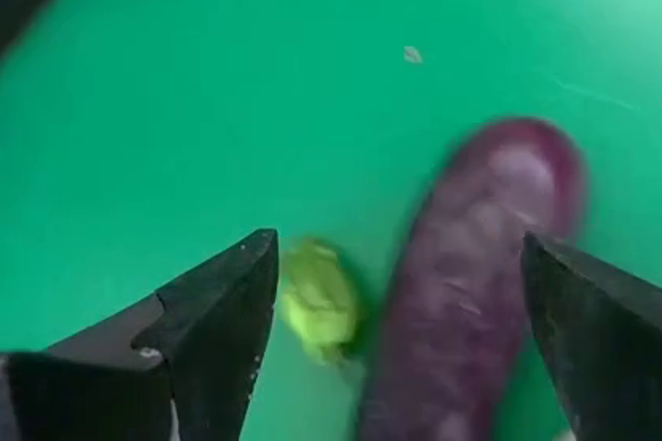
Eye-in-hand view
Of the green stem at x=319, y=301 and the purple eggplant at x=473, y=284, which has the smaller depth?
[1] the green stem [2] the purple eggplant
2

